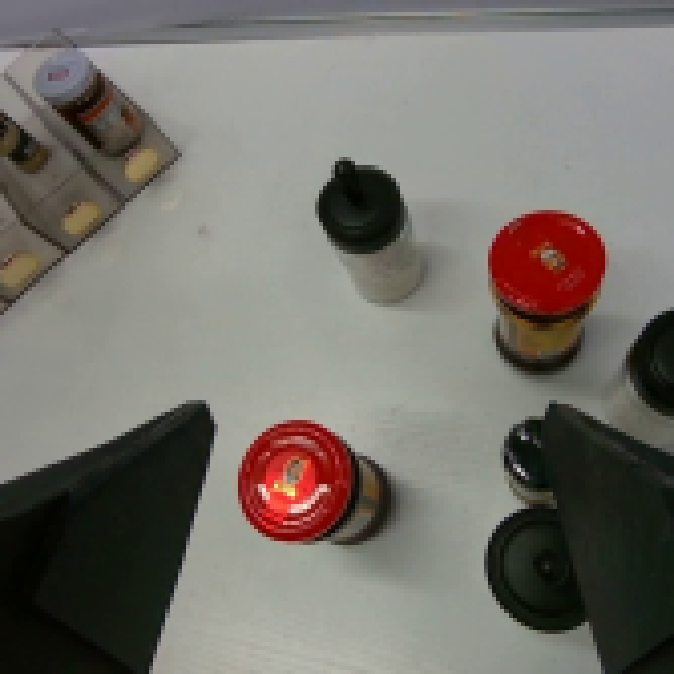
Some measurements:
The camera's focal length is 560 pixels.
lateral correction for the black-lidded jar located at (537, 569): right
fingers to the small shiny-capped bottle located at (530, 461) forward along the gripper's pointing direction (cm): 6.6
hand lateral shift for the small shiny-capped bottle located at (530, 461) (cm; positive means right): 8.5
